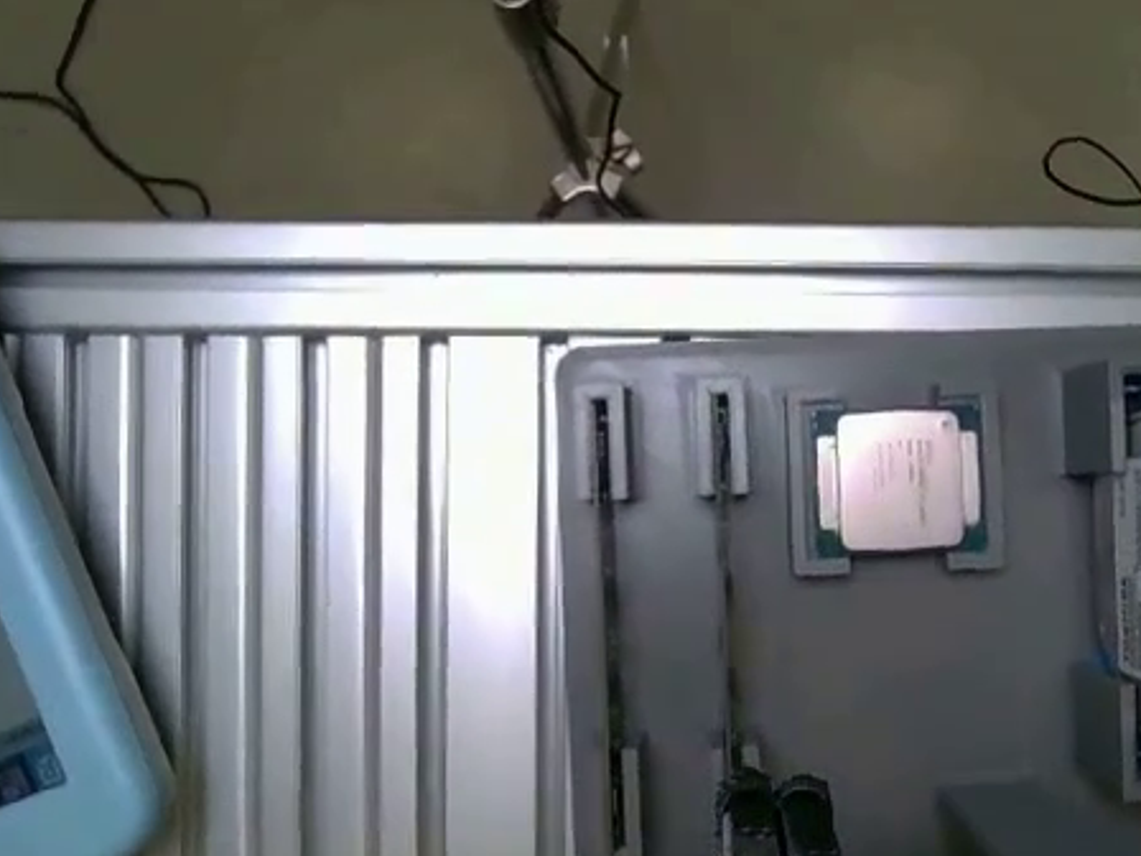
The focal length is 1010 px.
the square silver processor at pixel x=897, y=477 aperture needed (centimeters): 5
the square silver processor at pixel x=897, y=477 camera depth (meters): 0.30
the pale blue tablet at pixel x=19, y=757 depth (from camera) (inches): 12
